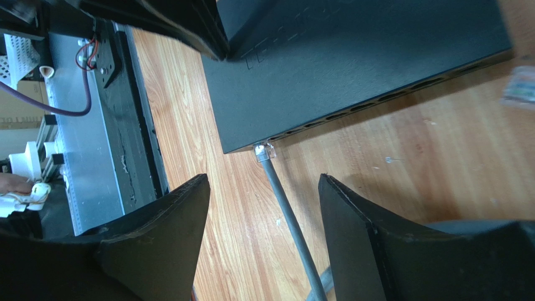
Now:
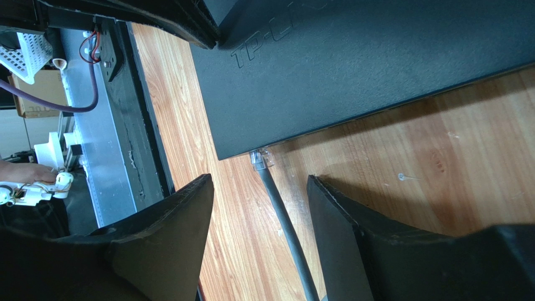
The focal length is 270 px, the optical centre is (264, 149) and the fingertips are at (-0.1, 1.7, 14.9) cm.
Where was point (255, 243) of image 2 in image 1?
[253, 235]
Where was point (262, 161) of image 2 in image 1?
[265, 152]
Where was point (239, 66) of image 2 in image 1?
[248, 67]
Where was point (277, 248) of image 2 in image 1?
[275, 238]
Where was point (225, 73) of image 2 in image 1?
[234, 74]
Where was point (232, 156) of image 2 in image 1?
[236, 149]
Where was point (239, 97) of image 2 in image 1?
[247, 94]
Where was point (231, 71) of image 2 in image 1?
[240, 72]
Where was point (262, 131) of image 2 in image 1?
[268, 123]
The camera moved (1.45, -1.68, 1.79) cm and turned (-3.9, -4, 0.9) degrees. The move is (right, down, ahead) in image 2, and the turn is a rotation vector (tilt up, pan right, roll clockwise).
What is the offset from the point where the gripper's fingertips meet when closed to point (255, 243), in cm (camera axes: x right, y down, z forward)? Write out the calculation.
Same point in image 1: (253, 235)
Lens distortion: small
Without the rotation = (253, 235) rotated by (3.9, 4, -0.9) degrees = (273, 215)
Parallax in y = 215 - 243 = -28 px
Pixels from centre = 215 - 149 = 66 px
Depth = (focal length * move down - pixels from centre * move ahead) / parallax = (270 * (-1.68) - 66 * 1.79) / (-28) = (-453.6 - 118.14) / (-28) = -571.74 / (-28) = 20.4 cm
Right of the camera = (x - centre x) * depth / focal length = (255 - 264) * 20.4 / 270 = -0.7 cm
Down from the camera = (y - centre y) * depth / focal length = (243 - 149) * 20.4 / 270 = 7.1 cm
From the fingertips = (right, down, depth) - fingertips = (-0.7, 7.1, 20.4) - (-0.1, 1.7, 14.9) = (-0.6, 5.4, 5.5) cm
Between the fingers? no
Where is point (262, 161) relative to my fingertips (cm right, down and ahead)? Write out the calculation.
Same point in image 1: (265, 152)
Lens distortion: small
Without the rotation = (265, 152) rotated by (3.9, 4, -0.9) degrees = (284, 133)
Parallax in y = 133 - 161 = -28 px
Pixels from centre = 133 - 149 = -16 px
Depth = (focal length * move down - pixels from centre * move ahead) / parallax = (270 * (-1.68) - (-16) * 1.79) / (-28) = (-453.6 - (-28.64)) / (-28) = -424.96 / (-28) = 15.2 cm
Right of the camera = (x - centre x) * depth / focal length = (262 - 264) * 15.2 / 270 = -0.1 cm
Down from the camera = (y - centre y) * depth / focal length = (161 - 149) * 15.2 / 270 = 0.7 cm
From the fingertips = (right, down, depth) - fingertips = (-0.1, 0.7, 15.2) - (-0.1, 1.7, 14.9) = (0.0, -1.0, 0.3) cm
Between the fingers? maybe
